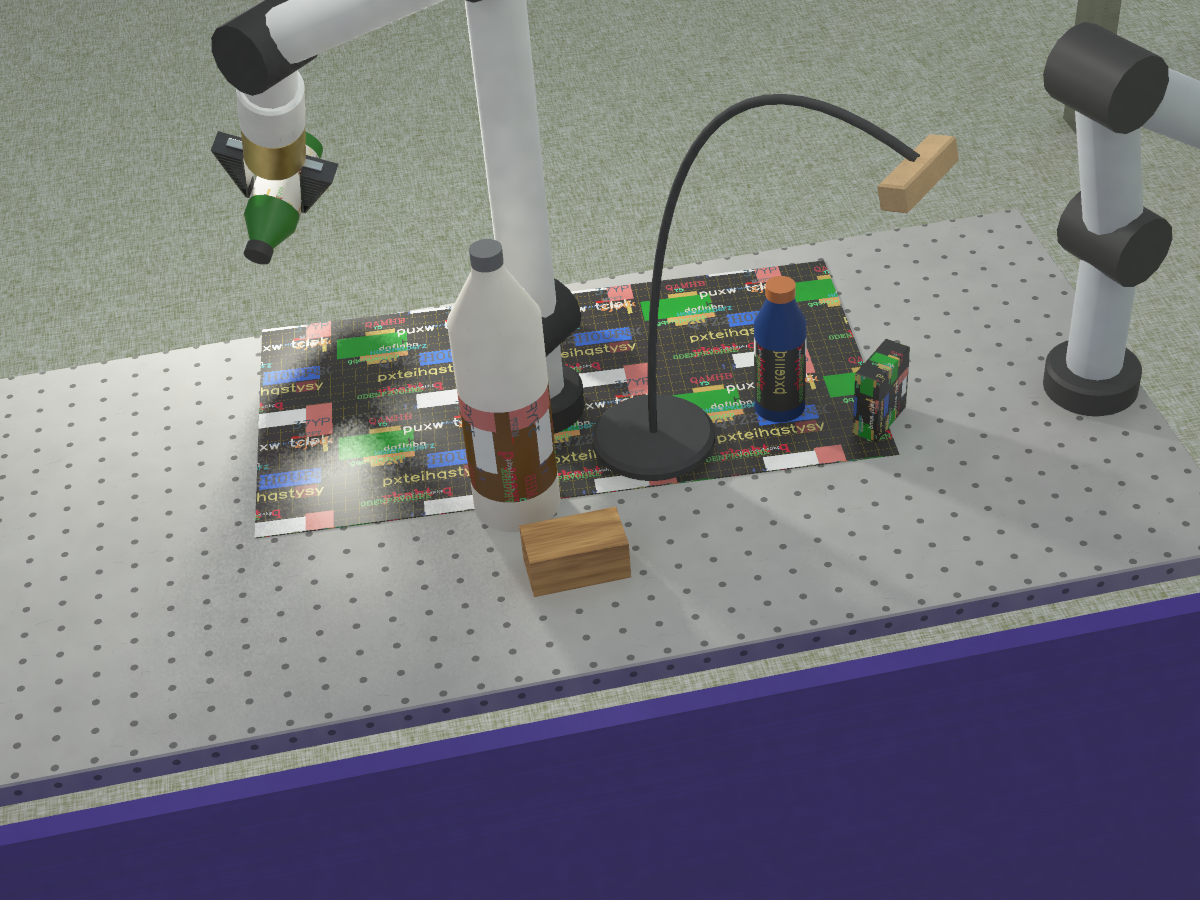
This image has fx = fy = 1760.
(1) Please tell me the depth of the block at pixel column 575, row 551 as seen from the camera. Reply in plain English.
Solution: The z-distance from the camera to the block at pixel column 575, row 551 is 5.5ft.
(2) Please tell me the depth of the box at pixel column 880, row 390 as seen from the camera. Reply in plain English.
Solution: The z-distance from the camera to the box at pixel column 880, row 390 is 5.8ft.
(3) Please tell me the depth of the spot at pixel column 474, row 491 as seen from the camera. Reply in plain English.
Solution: The z-distance from the camera to the spot at pixel column 474, row 491 is 5.7ft.
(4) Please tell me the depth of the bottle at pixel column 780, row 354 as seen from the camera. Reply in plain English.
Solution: The z-distance from the camera to the bottle at pixel column 780, row 354 is 5.9ft.
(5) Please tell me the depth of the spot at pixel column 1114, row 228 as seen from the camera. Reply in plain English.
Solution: The z-distance from the camera to the spot at pixel column 1114, row 228 is 5.6ft.
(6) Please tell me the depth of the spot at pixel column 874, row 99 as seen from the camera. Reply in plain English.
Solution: The z-distance from the camera to the spot at pixel column 874, row 99 is 11.8ft.
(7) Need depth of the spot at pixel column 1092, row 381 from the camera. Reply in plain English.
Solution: The spot at pixel column 1092, row 381 appears at a camera distance of 6.0ft.
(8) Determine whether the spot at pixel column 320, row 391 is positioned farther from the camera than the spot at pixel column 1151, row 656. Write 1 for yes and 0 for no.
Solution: 1
